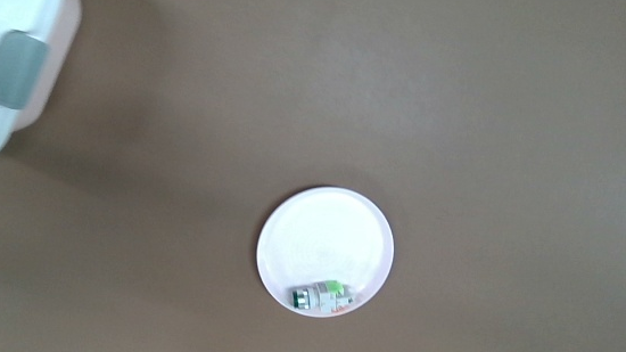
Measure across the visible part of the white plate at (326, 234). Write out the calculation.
Actual size ≈ 18.5 cm
Edge pixels: (257, 252), (393, 252)
Size in pixels = 393 − 257 = 136 px
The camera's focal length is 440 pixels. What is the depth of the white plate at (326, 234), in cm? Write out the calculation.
Depth = focal length × actual size / size in pixels = 440 × 18.5 / 136 = 59.9 cm
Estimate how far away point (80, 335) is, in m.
0.624
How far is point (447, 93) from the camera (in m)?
0.560
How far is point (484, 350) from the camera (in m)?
0.664
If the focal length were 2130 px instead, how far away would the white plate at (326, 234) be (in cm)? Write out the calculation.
Depth = focal length × actual size / size in pixels = 2130 × 18.5 / 136 = 289.7 cm
